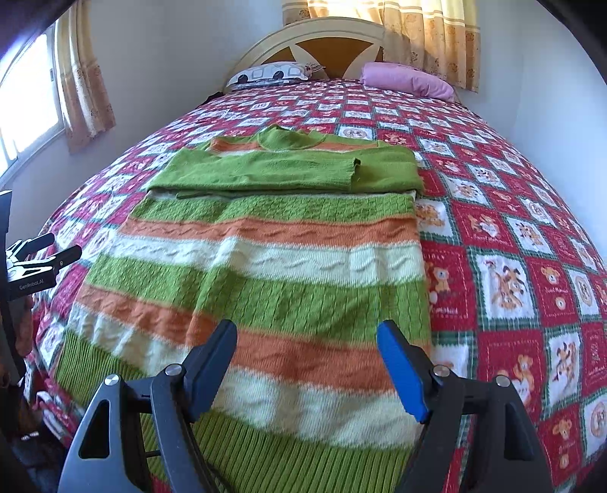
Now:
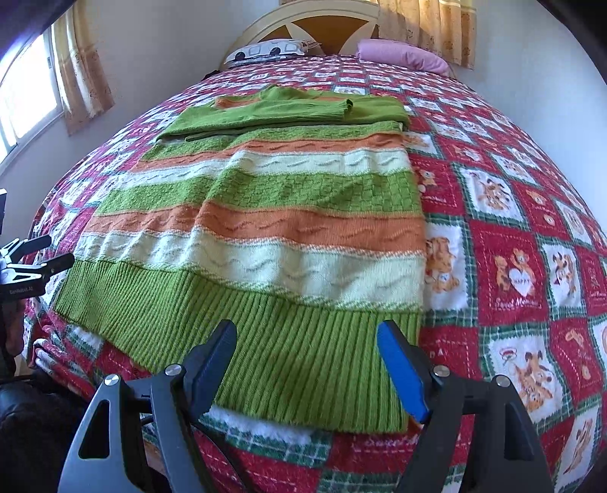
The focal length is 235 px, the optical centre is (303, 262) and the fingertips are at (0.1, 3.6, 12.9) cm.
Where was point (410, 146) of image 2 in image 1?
[424, 228]
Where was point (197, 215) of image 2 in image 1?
[188, 329]
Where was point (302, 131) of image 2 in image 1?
[303, 207]
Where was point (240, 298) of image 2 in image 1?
[239, 430]
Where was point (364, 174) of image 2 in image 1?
[371, 286]
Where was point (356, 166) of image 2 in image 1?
[362, 273]
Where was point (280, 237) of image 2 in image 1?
[276, 375]
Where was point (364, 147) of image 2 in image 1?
[373, 243]
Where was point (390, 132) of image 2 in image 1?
[403, 216]
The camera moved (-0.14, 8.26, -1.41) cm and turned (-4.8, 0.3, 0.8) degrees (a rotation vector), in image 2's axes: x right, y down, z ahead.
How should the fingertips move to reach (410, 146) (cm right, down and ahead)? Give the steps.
Same point in image 1: (424, 228)
Lens distortion: too large to triangulate
Depth ≈ 23.7 cm
Right of the camera ≈ 12.9 cm
Down from the camera ≈ -14.0 cm
Offset = (right, down, depth) - fingertips = (12.9, -14.0, 23.7) - (0.1, 3.6, 12.9) = (12.8, -17.6, 10.8) cm
Is that point where the fingertips would close? no
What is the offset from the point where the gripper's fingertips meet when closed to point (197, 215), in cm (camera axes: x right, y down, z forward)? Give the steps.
Same point in image 1: (188, 329)
Lens distortion: too large to triangulate
Depth ≈ 18.3 cm
Right of the camera ≈ -9.1 cm
Down from the camera ≈ -4.0 cm
Offset = (right, down, depth) - fingertips = (-9.1, -4.0, 18.3) - (0.1, 3.6, 12.9) = (-9.2, -7.6, 5.4) cm
Is that point where the fingertips would close? no
